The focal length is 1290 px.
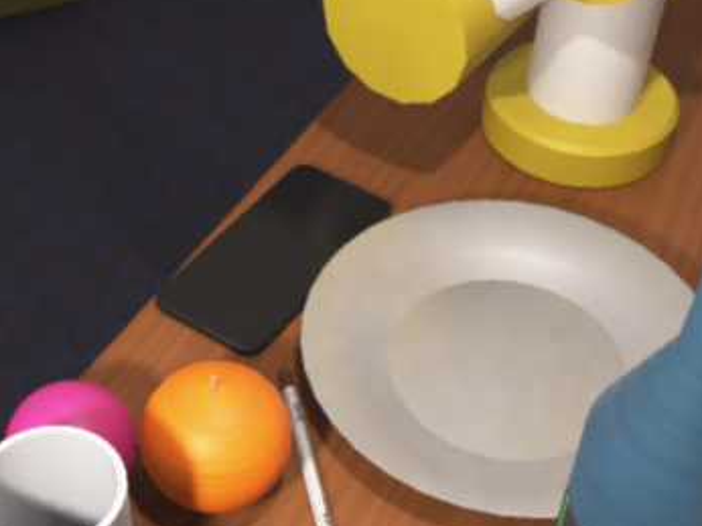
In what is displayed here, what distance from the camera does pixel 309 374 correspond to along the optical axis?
28.03 inches

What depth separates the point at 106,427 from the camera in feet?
2.086

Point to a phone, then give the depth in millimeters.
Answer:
[270, 258], 799 millimeters

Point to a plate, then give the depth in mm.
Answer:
[483, 344], 763 mm

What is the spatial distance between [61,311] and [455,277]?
3.875 feet

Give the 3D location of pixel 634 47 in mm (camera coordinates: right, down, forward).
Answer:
(180, -137, 829)

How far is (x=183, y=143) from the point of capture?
216.2 cm

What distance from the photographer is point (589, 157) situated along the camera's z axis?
33.50 inches

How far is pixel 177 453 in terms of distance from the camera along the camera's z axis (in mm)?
628

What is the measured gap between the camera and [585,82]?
2.770 ft

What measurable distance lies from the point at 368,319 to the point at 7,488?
0.848ft

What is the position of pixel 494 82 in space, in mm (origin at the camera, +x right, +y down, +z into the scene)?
(98, -124, 896)

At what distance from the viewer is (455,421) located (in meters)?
0.720

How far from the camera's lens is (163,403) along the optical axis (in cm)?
64.1
